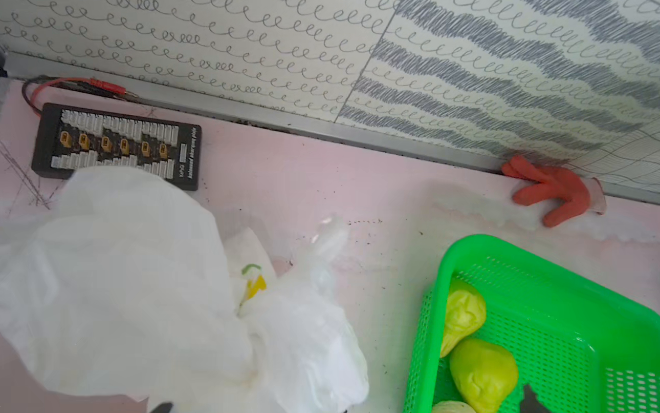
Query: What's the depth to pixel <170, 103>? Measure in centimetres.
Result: 42.8 centimetres, roughly.
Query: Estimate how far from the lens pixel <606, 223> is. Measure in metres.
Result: The depth is 0.582 metres.
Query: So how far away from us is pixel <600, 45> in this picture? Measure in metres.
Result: The camera is 0.349 metres from pixel <600, 45>.
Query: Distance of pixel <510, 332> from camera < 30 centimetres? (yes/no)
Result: no
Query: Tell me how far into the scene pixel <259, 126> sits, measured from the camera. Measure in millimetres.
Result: About 461 millimetres.
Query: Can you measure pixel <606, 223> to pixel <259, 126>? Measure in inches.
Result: I get 23.8 inches.
